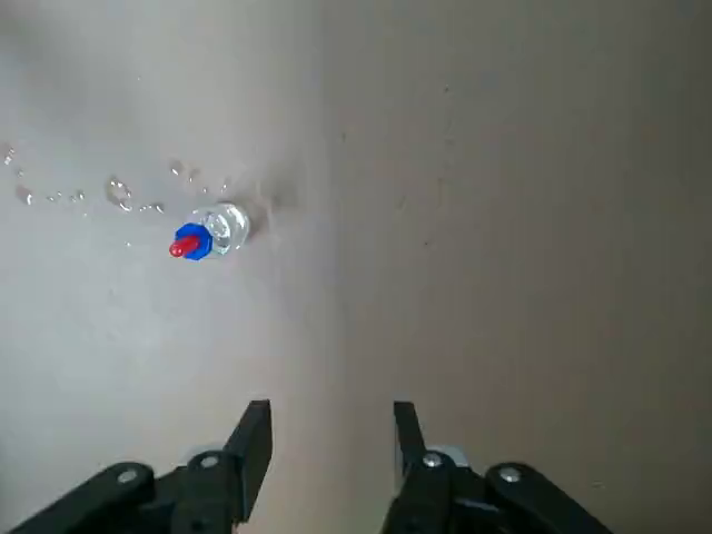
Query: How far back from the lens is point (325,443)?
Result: I'd say 58 centimetres.
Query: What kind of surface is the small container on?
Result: It is on a plain, smooth greyish surface with drops of liquid on it.
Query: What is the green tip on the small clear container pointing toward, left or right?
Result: The tip is red, and points left.
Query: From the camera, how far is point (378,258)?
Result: Approximately 51 centimetres.
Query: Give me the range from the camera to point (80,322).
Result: It's roughly 55 centimetres from the lens.
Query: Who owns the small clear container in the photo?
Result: Can't tell from the photo.
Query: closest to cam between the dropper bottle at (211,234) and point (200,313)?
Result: The closer one is the dropper bottle at (211,234).
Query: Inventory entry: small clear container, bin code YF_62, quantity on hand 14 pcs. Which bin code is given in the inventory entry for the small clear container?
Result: The bin code given is YF_62.
